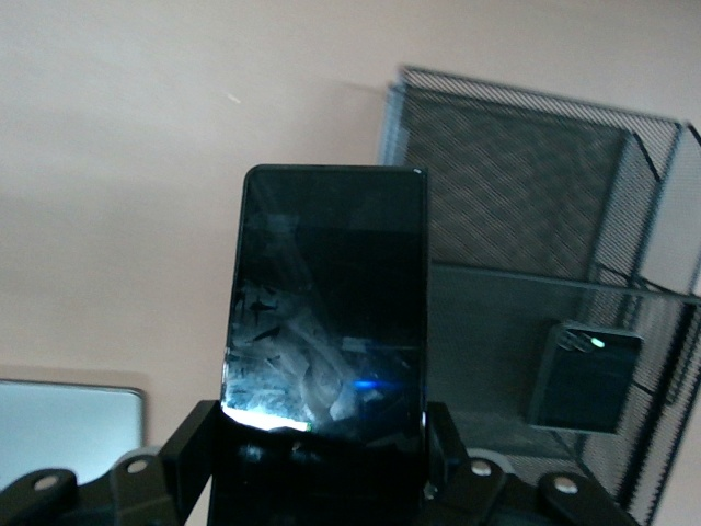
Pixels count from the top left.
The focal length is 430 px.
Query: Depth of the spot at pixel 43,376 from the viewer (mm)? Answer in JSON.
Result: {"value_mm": 421}
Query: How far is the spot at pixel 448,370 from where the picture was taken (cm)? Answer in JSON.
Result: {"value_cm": 31.0}
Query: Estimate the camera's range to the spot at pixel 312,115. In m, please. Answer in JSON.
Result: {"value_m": 0.389}
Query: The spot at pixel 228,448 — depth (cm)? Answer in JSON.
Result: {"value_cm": 14.3}
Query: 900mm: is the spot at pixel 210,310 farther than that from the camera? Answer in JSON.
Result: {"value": false}
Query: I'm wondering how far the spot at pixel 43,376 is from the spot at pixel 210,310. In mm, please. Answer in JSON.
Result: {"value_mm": 182}
